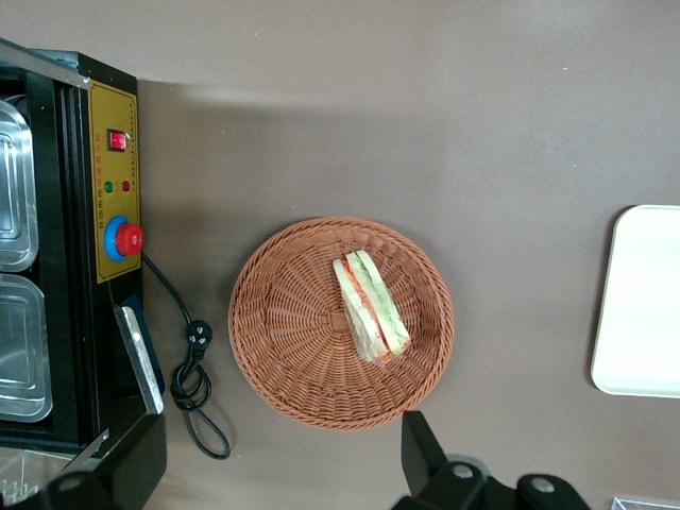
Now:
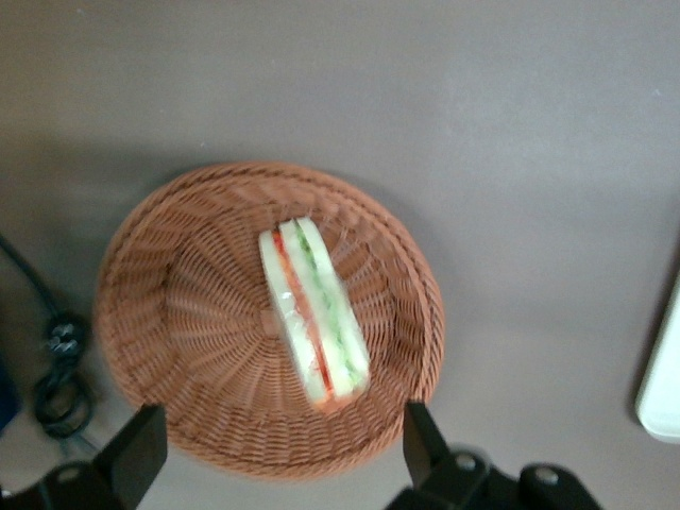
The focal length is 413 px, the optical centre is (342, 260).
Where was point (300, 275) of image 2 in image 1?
[362, 284]
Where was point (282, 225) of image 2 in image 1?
[347, 255]
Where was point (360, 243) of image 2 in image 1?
[396, 266]
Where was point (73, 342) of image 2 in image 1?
[204, 340]
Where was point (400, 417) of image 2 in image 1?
[427, 380]
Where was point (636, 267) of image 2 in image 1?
[578, 275]
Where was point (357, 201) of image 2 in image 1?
[396, 238]
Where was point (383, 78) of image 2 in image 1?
[406, 163]
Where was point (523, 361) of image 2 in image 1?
[509, 343]
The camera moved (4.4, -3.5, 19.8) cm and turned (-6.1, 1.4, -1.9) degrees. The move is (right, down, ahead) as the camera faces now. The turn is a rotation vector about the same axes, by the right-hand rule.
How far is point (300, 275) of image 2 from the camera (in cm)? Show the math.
In image 1: (362, 284)
Lens distortion: small
With the camera's turn undone = (362, 284) rotated by (6.1, -1.4, 1.9) degrees = (352, 240)
Parallax in x = 352 - 300 = 52 px
Pixels from centre = 352 - 342 = 10 px
Depth = (focal length * move right - pixels from centre * move ahead) / parallax = (413 * 4.4 - 10 * 19.8) / 52 = (1817.2 - 198) / 52 = 1619.2 / 52 = 31.1 cm
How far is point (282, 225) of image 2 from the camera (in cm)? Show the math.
In image 1: (347, 255)
Lens distortion: small
With the camera's turn undone = (347, 255) rotated by (6.1, -1.4, 1.9) degrees = (338, 211)
Parallax in x = 338 - 282 = 56 px
Pixels from centre = 338 - 342 = -4 px
Depth = (focal length * move right - pixels from centre * move ahead) / parallax = (413 * 4.4 - (-4) * 19.8) / 56 = (1817.2 - (-79.2)) / 56 = 1896.4 / 56 = 33.9 cm
